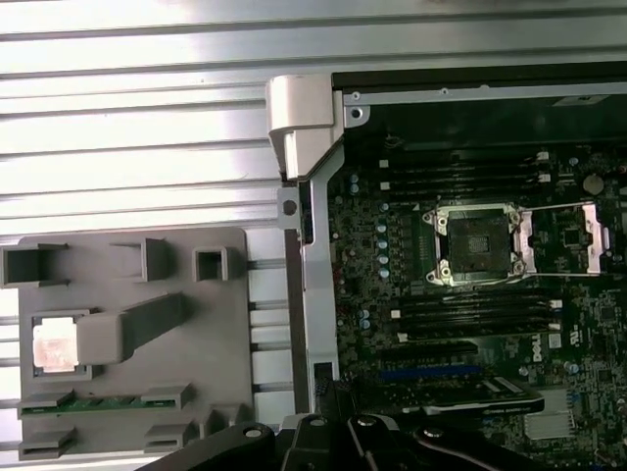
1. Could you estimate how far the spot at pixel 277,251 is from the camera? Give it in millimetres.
I'd estimate 380 millimetres.
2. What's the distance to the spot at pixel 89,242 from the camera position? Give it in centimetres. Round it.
About 37 centimetres.
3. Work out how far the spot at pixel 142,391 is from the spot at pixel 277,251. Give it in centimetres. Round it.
That's roughly 19 centimetres.
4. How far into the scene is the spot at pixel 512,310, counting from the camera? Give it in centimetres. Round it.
Approximately 36 centimetres.
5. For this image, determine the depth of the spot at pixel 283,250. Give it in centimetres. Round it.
About 38 centimetres.
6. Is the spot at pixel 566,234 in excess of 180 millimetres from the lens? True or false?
true
